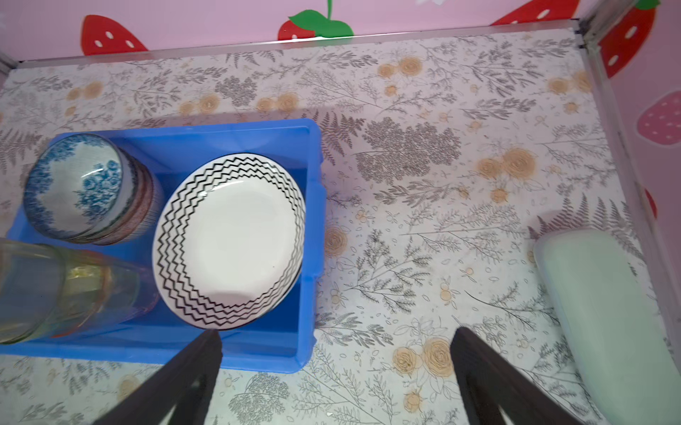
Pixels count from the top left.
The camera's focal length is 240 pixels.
<question>Please find the distance between the blue-floral bowl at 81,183 and the gripper's fingertips. [cm] Just the number.</question>
<answer>40.5</answer>
<question>Please find the distance between the zigzag-rimmed white plate at 230,227 and the gripper's fingertips. [cm] Just the number.</question>
<answer>28.1</answer>
